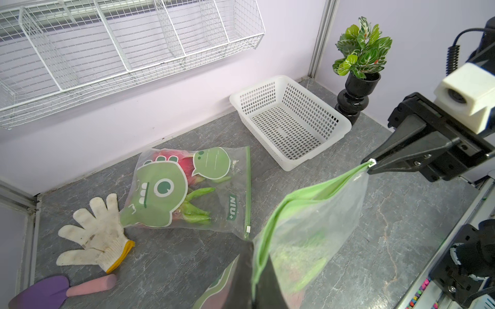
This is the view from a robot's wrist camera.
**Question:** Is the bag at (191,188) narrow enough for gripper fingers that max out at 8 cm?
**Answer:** nope

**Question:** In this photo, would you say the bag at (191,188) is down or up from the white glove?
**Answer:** up

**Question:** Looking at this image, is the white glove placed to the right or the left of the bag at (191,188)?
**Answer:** left

